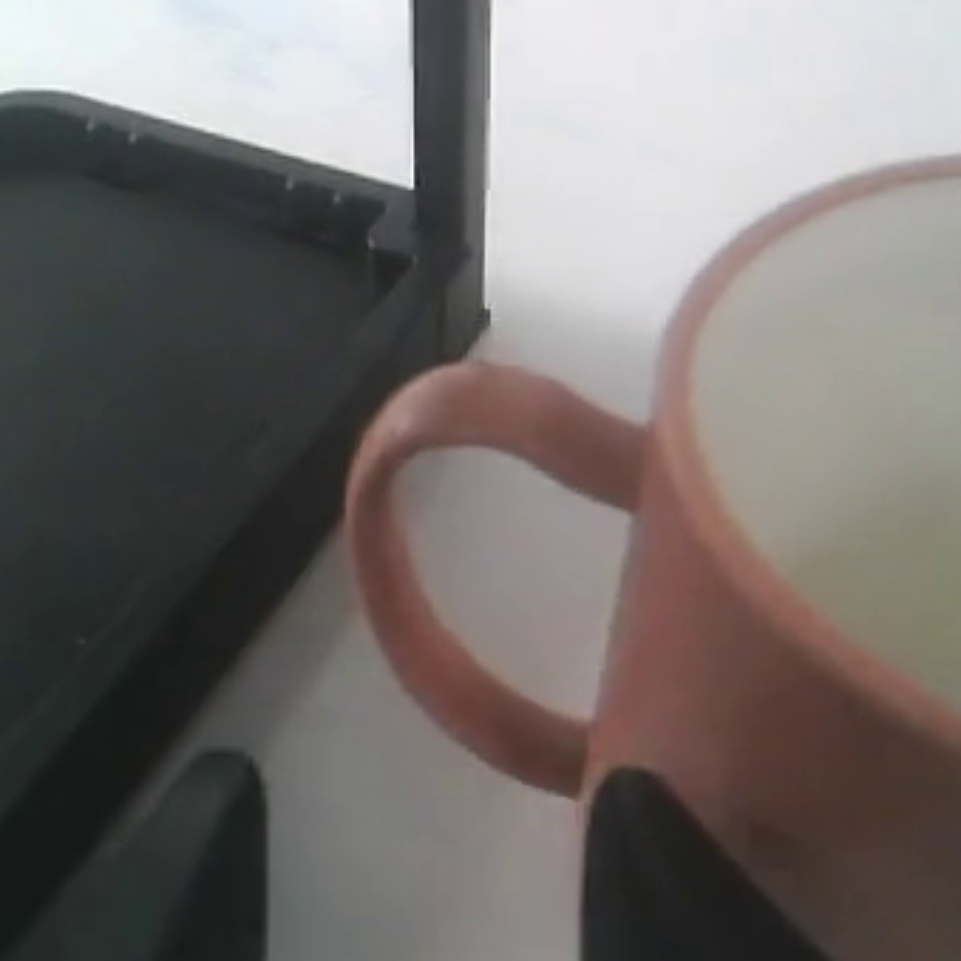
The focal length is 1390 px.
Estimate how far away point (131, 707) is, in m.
0.188
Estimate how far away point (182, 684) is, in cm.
19.9
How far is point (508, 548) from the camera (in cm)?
22.9
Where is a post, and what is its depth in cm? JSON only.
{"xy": [449, 72], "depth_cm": 22.5}
